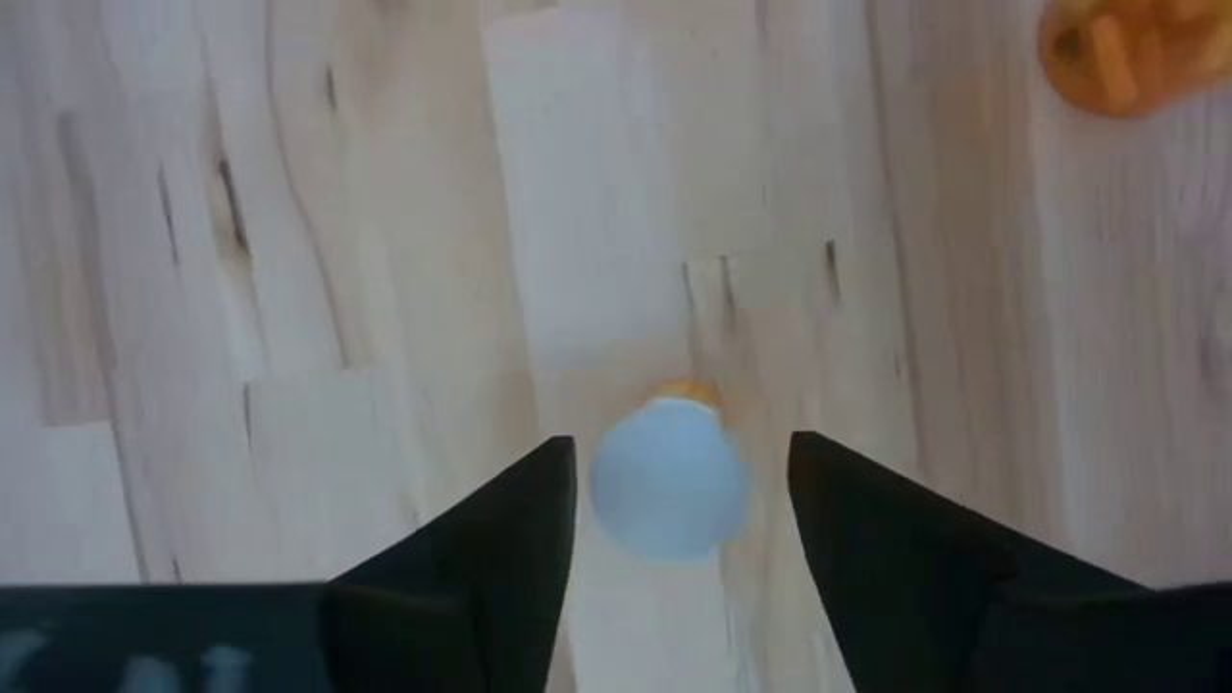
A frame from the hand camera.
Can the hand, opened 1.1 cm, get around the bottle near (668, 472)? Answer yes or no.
no
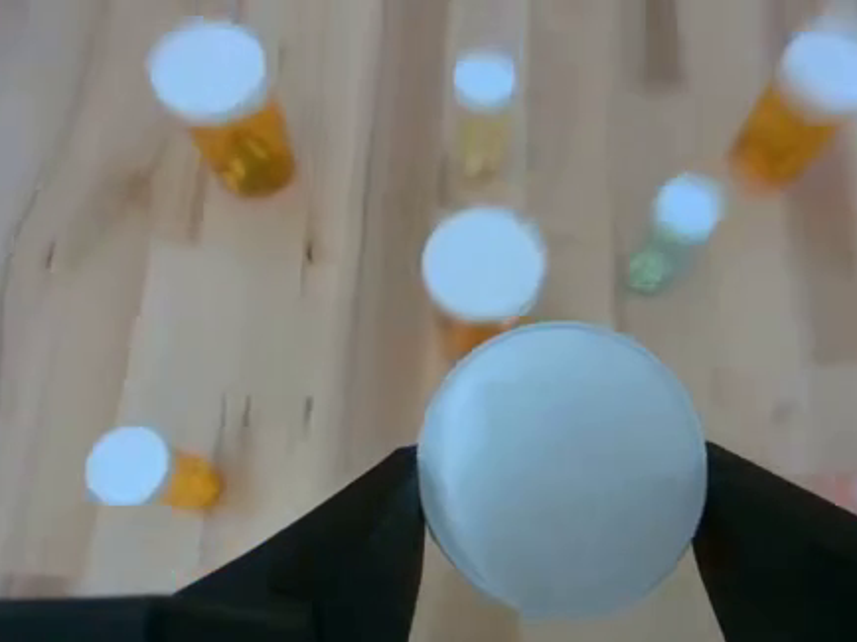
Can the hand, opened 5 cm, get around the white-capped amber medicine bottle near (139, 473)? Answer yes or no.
yes
